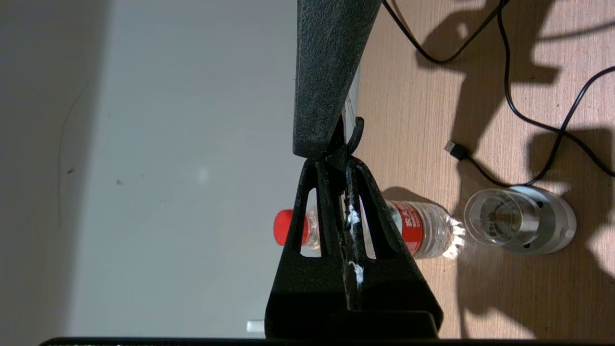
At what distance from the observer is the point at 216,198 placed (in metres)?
0.433

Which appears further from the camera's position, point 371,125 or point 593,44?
point 371,125

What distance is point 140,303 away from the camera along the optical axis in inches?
15.07

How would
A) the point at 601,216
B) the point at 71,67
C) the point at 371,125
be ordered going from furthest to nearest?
the point at 371,125, the point at 71,67, the point at 601,216

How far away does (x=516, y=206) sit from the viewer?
0.268 m

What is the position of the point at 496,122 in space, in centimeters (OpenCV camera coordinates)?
(21.6, -6.3, 35.9)

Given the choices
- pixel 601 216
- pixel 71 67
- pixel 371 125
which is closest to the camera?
pixel 601 216

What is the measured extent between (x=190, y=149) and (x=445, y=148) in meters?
0.340

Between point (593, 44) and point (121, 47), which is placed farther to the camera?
point (121, 47)

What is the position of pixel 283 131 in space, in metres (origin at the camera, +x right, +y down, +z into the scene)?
(-0.038, -0.070, 0.487)

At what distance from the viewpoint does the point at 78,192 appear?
0.361 m

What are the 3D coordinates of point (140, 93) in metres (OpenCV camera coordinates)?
(-0.214, -0.106, 0.397)

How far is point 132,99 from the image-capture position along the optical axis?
0.393 meters

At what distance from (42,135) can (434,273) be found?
49.8 cm

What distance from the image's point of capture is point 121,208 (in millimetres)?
380

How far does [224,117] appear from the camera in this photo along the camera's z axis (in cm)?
44.5

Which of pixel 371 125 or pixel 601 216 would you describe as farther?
pixel 371 125

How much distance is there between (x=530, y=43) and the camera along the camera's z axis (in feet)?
1.100

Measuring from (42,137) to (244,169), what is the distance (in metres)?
0.233

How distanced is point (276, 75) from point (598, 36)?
0.375 m

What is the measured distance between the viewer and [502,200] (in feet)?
0.896

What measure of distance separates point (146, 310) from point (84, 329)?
6.5 cm

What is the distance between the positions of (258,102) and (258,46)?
0.280 ft
